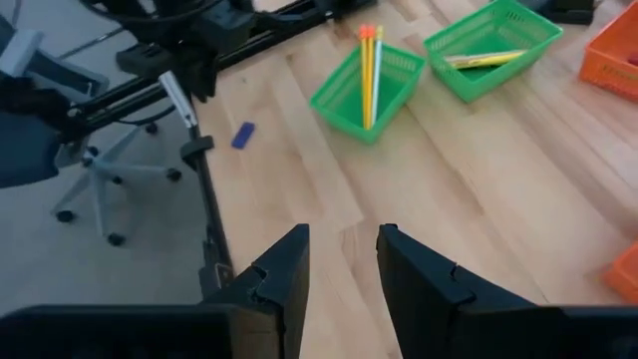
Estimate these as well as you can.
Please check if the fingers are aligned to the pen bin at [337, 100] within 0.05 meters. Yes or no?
yes
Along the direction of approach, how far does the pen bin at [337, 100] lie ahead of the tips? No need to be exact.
17 inches
